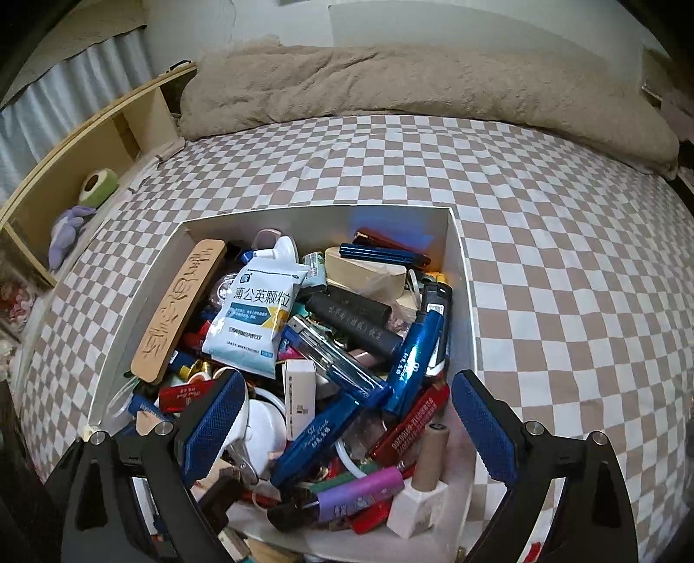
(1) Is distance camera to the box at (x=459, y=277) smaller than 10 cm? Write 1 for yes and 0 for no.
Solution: 0
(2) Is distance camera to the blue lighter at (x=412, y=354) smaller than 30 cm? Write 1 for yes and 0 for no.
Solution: 1
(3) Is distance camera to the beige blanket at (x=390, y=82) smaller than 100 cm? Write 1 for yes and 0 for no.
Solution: 1
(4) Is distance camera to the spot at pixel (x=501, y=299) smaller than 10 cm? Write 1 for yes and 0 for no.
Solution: 0
